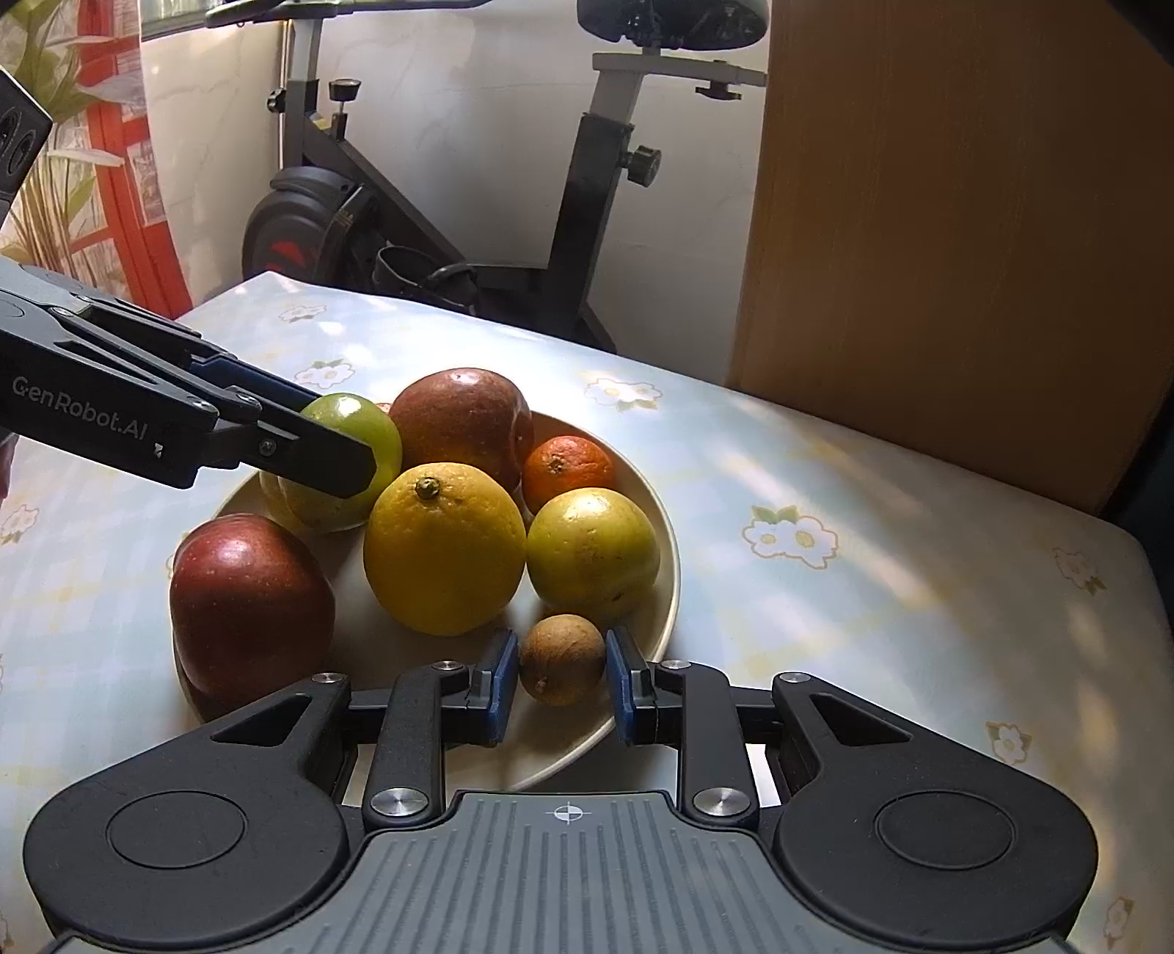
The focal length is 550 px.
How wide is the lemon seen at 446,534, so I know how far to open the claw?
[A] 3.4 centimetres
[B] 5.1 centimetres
[B] 5.1 centimetres

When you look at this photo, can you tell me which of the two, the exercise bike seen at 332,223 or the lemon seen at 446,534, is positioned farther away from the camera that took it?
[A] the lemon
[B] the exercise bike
[B] the exercise bike

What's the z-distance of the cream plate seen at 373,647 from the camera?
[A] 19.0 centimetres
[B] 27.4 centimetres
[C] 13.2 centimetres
[A] 19.0 centimetres

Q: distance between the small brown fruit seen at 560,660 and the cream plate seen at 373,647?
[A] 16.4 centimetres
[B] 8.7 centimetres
[B] 8.7 centimetres

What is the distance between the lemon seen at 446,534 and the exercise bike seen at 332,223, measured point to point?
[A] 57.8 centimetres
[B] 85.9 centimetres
[B] 85.9 centimetres

